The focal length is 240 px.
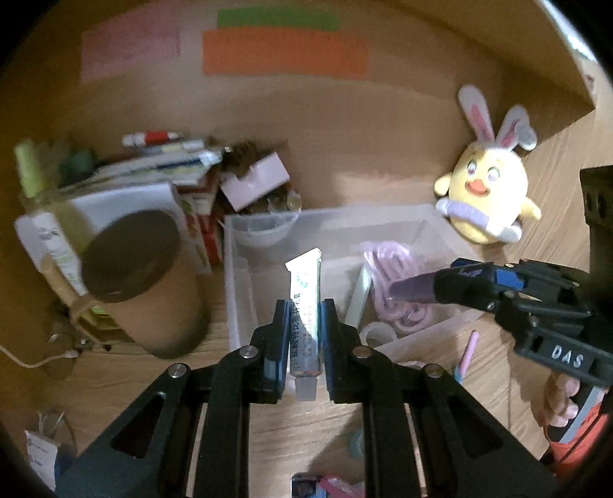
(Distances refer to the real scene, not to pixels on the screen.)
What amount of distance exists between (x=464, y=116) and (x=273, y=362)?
1.550 feet

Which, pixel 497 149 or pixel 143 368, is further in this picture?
pixel 497 149

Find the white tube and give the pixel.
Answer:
(305, 303)

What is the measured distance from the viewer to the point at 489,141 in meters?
0.29

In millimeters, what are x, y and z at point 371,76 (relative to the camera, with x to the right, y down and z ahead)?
(88, -234, 249)

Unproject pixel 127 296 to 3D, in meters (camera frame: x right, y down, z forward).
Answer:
(-0.111, 0.030, 0.114)

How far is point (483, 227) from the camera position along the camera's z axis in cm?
28.3

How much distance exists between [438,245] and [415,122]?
0.661 ft

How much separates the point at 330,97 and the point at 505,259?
418 millimetres

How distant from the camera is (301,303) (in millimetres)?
122

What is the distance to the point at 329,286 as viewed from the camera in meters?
0.27

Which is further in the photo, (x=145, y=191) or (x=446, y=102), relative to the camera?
(x=446, y=102)

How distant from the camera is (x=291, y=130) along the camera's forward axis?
0.28 meters

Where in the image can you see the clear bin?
(238, 276)

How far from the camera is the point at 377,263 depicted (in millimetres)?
254

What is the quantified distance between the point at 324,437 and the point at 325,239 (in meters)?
0.21

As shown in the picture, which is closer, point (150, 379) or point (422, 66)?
point (150, 379)

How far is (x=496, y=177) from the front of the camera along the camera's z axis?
10.52 inches

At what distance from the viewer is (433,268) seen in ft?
0.95
